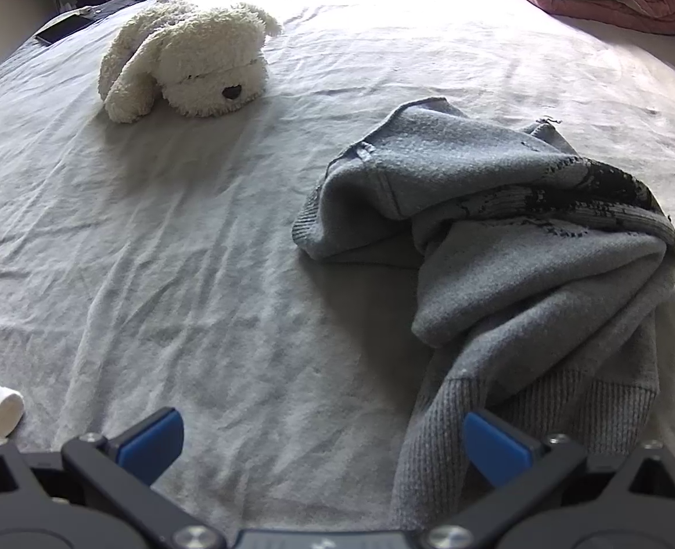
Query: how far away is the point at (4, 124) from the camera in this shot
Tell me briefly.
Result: The depth is 22 inches.
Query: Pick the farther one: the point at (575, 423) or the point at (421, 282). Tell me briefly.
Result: The point at (421, 282), it's more distant.
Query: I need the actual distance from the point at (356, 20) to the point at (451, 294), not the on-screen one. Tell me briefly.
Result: Estimated: 24 inches.
